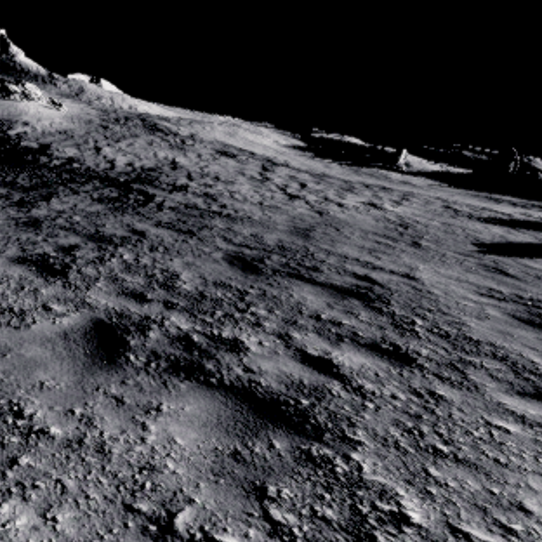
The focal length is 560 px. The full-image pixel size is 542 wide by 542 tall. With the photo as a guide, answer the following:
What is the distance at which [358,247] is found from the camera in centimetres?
1216

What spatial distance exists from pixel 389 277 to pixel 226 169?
1948cm

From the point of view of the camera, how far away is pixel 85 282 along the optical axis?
6690 millimetres

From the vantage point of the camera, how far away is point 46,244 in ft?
27.0

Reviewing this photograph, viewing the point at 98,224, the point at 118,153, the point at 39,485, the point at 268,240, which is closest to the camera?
the point at 39,485

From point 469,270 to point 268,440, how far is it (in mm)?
8800

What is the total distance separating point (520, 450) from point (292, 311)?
3.01m

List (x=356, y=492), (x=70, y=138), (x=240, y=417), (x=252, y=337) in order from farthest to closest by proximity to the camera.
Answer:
(x=70, y=138), (x=252, y=337), (x=240, y=417), (x=356, y=492)

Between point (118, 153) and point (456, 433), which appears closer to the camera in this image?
point (456, 433)

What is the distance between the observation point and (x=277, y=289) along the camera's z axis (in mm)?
7758

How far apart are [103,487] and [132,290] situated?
375cm

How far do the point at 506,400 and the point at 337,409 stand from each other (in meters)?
1.75

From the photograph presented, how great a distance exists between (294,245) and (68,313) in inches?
245

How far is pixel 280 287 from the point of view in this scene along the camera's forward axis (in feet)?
25.8

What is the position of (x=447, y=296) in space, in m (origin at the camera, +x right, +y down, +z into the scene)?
(2.60, 0.29, 8.95)

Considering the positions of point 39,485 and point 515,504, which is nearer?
point 39,485

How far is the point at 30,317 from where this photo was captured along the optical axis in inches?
208

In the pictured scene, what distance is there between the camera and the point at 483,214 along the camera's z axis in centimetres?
2533

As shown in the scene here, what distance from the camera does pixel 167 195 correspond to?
16.1 m

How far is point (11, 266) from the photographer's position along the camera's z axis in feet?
22.4

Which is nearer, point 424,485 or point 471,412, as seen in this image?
point 424,485

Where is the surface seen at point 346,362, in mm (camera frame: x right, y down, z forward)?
(665, 794, 5540)

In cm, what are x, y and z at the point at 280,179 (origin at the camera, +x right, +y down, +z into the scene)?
(37, -446, 2647)
